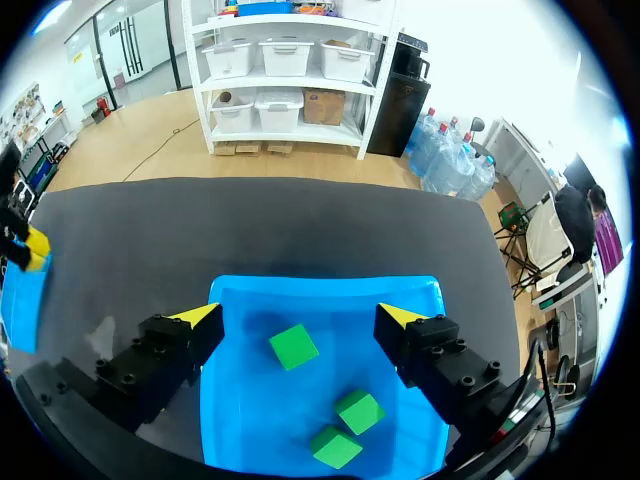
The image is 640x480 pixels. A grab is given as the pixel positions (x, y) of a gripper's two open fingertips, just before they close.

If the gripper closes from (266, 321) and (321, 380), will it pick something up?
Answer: No

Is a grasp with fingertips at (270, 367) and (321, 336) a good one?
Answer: Yes

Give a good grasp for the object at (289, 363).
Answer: [[247, 344], [339, 346]]

